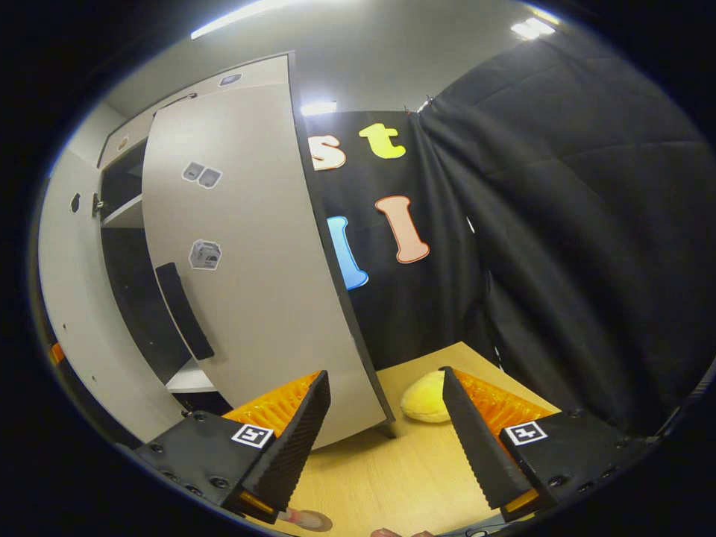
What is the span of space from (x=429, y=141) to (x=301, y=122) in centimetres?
93.1

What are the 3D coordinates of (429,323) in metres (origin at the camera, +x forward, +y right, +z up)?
(0.919, 0.290, -0.257)

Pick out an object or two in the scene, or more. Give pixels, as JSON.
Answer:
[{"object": "cabinet", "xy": [74, 297]}, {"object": "long dark handle", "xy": [185, 310]}, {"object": "small round pinkish disc", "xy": [309, 520]}]

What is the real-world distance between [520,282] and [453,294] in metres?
0.299

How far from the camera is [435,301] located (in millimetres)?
927

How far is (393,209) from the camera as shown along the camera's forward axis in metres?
0.907

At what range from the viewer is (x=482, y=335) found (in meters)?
0.912

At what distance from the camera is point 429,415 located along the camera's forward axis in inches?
17.83

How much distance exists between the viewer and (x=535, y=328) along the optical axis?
0.668 metres

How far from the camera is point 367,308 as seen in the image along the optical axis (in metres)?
0.840

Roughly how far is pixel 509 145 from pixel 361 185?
0.595m

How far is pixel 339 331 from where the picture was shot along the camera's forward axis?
347 millimetres

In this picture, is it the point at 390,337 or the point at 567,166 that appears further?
the point at 390,337

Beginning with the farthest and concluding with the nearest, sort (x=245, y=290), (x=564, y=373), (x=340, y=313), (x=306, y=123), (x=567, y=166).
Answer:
(x=306, y=123) → (x=564, y=373) → (x=567, y=166) → (x=340, y=313) → (x=245, y=290)

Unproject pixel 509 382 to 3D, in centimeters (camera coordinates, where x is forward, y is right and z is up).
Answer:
(52.4, 44.0, -39.2)

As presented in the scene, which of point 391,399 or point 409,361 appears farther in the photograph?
point 409,361

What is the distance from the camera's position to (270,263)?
0.300m

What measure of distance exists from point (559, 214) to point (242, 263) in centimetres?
79.4
